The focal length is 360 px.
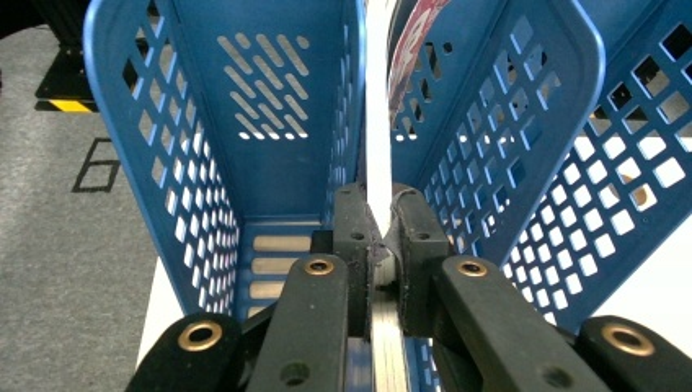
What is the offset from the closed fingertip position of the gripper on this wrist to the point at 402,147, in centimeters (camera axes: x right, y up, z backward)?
(3.5, 4.6, -16.7)

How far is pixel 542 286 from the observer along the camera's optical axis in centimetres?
27.5

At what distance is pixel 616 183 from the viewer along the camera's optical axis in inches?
8.41

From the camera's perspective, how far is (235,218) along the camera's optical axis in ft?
1.064

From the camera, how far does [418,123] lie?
25.7cm

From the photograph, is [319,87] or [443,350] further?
[319,87]

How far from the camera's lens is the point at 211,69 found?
204 mm

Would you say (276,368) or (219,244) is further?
(219,244)

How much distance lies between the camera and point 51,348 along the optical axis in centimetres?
86.6

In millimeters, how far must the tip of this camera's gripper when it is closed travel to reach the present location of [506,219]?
100

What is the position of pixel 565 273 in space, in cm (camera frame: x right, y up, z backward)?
(15.7, -5.5, -25.2)

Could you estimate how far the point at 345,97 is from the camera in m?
0.173

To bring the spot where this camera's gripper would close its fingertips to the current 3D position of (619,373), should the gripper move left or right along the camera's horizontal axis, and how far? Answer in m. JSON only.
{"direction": "right", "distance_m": 0.030}

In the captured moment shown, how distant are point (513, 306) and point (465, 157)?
0.583 feet

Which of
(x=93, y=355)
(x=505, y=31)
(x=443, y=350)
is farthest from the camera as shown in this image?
(x=93, y=355)

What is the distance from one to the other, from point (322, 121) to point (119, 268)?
3.234ft

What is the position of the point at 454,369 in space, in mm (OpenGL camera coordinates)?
(21, -34, -69)

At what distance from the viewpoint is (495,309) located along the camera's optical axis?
0.062 meters

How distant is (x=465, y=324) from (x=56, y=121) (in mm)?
1563

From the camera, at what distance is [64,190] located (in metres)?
1.086

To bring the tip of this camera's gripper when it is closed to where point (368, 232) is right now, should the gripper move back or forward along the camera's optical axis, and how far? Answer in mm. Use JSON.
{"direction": "back", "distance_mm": 29}

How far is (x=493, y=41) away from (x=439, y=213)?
124mm

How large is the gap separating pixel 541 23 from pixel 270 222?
291 millimetres

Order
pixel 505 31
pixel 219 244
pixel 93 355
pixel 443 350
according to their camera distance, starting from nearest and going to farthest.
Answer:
pixel 443 350
pixel 505 31
pixel 219 244
pixel 93 355

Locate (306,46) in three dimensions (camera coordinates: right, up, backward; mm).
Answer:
(-22, 85, -200)

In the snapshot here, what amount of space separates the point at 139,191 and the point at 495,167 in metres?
0.177

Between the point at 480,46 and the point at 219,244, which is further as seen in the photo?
the point at 219,244
